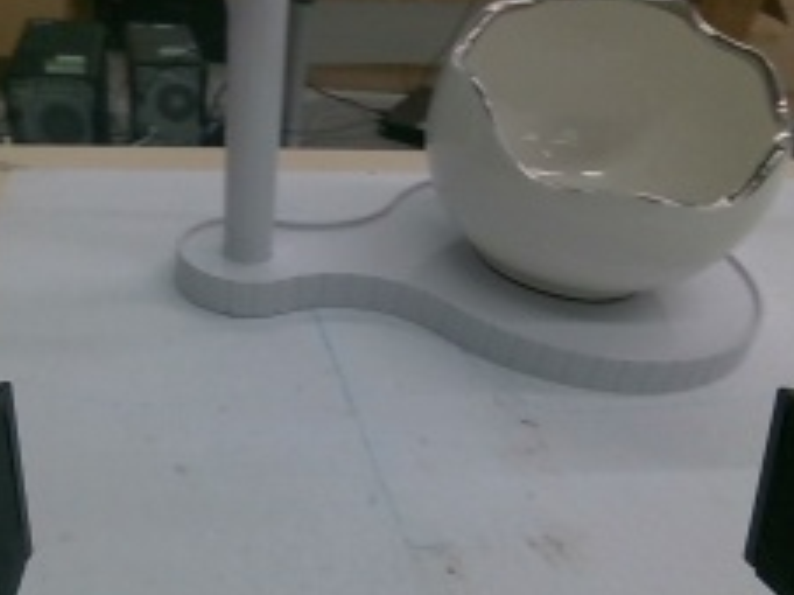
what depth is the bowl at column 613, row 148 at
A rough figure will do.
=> 14 inches or so.
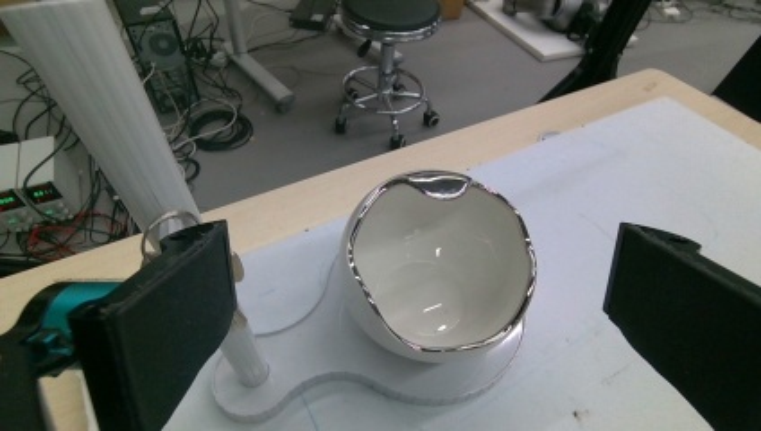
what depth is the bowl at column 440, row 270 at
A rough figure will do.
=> 13 inches or so.
